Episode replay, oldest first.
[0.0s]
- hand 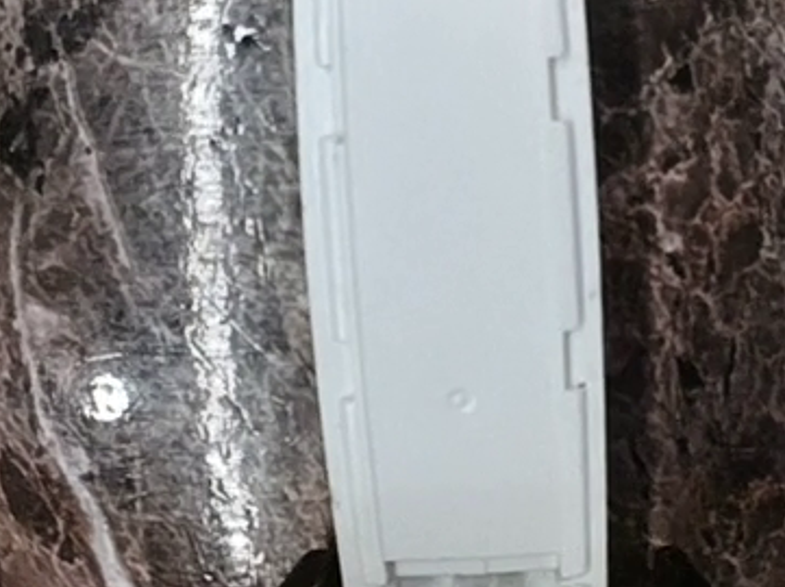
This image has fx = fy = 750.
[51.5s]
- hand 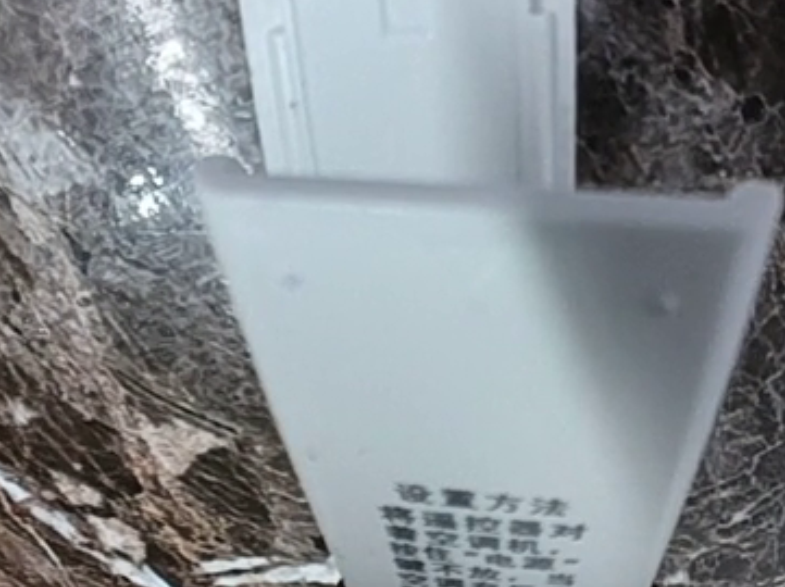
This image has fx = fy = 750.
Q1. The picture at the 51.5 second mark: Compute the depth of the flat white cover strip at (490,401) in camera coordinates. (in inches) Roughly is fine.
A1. Somewhere near 2 inches.

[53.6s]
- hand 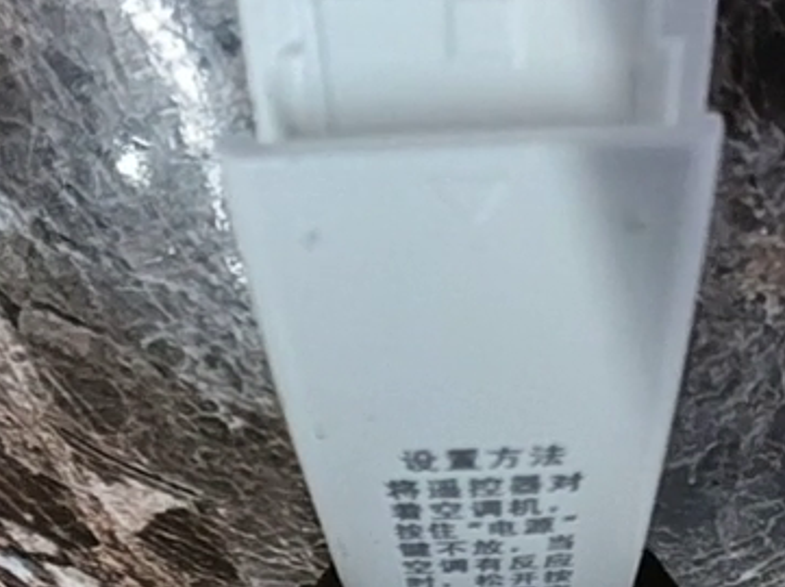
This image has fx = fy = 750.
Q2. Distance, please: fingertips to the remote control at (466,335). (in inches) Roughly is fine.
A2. Roughly 3 inches.

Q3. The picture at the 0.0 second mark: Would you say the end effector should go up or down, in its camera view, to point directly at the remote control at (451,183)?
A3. Move the hand up.

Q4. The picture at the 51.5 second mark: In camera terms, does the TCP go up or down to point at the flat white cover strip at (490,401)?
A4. Head up to aim at the flat white cover strip at (490,401).

